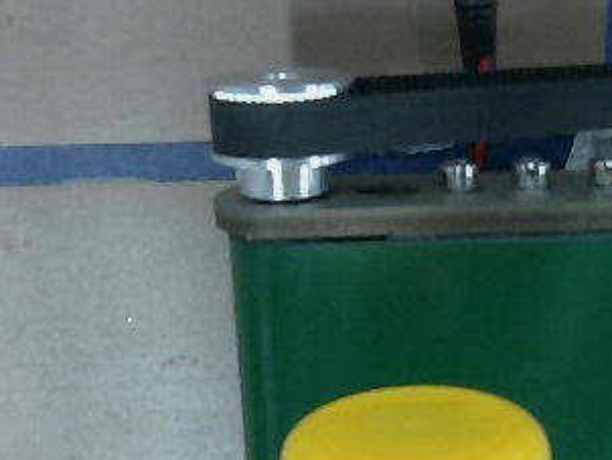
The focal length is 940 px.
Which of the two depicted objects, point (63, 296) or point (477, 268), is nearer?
point (477, 268)

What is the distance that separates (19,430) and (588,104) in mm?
179

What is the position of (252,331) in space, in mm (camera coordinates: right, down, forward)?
(-10, 19, 180)

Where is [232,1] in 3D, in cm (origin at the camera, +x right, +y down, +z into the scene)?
(-1.8, -5.5, 23.2)

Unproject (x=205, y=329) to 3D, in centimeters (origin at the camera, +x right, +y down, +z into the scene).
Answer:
(-2.7, 2.7, 25.6)

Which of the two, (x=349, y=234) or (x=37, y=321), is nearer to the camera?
(x=349, y=234)

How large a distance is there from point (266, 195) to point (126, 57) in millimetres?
81

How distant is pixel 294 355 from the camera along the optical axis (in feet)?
0.59

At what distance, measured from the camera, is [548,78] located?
0.597ft

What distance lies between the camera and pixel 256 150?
6.62 inches

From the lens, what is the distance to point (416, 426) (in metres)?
0.14

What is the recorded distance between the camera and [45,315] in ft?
0.84

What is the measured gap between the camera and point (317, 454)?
5.42 inches

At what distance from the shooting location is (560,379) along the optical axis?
18.0 cm

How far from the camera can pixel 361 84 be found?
17.8 centimetres

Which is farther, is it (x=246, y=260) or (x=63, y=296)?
(x=63, y=296)

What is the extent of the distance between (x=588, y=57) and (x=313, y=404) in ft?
0.38

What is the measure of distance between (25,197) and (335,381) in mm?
109

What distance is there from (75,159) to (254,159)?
0.293ft

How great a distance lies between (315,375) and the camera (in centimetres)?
18.0

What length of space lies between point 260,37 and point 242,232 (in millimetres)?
76
